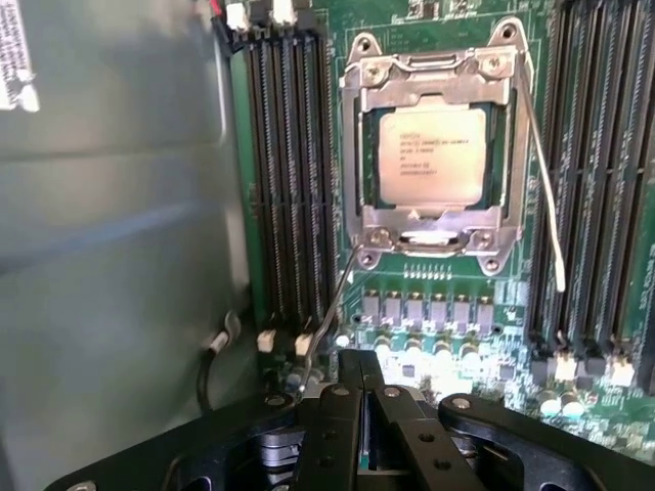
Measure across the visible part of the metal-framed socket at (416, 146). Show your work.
Physical size ≈ 7.6 cm
Edge pixels: (342, 146), (527, 146)
Size in pixels = 527 − 342 = 185 px
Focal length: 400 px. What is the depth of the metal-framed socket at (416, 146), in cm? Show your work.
Distance from the camera = focal length × physical size / size in pixels = 400 × 7.6 / 185 = 16.4 cm
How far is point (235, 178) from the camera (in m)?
0.198
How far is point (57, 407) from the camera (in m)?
0.112
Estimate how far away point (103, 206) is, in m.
0.122
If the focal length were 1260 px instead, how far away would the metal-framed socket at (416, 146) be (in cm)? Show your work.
Distance from the camera = focal length × physical size / size in pixels = 1260 × 7.6 / 185 = 51.8 cm
